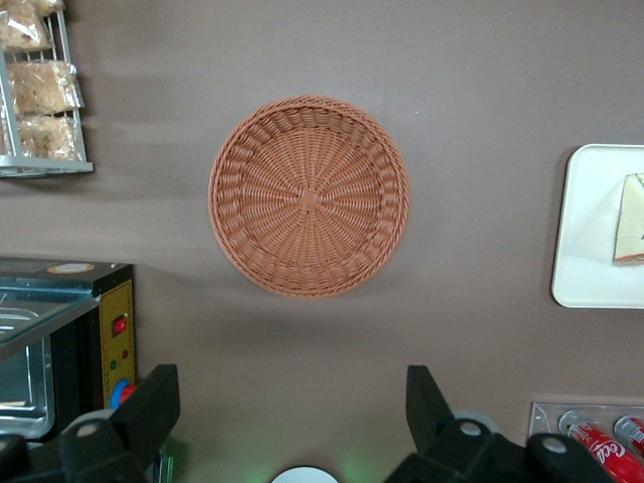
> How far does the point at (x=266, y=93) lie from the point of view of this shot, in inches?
Around 23.3 inches.
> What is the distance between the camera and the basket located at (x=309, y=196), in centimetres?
Roughly 60.8 centimetres.
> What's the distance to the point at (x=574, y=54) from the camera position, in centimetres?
It's roughly 58.6 centimetres from the lens.
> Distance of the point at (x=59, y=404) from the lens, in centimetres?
It's roughly 53.7 centimetres from the lens.
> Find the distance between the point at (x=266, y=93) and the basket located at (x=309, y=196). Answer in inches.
I get 6.7 inches.
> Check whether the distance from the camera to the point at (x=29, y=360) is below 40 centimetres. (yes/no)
no
